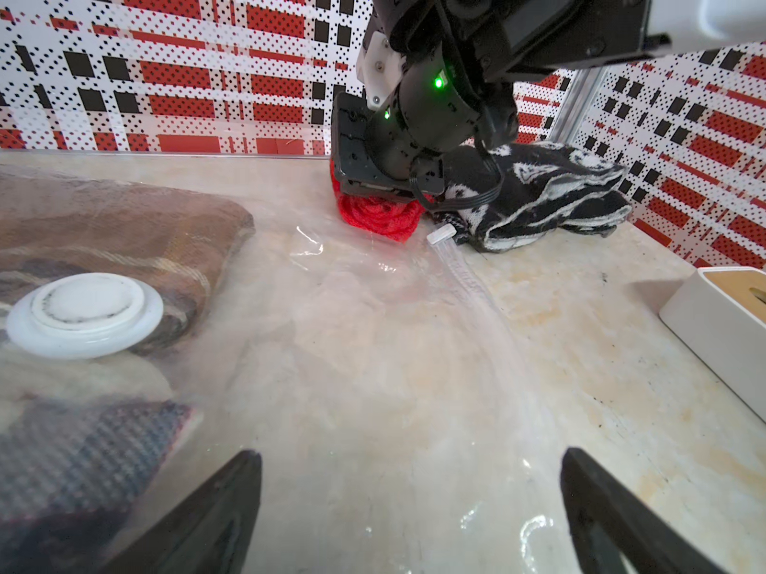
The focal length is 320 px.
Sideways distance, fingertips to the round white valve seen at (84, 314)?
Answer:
left 15 cm
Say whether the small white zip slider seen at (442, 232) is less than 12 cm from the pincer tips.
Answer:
no
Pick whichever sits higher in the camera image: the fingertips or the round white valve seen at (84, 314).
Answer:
the round white valve seen at (84, 314)
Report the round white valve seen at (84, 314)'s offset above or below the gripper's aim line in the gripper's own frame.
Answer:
up 1 cm
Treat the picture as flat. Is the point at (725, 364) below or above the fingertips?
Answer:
above
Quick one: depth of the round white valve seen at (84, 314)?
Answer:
15 cm
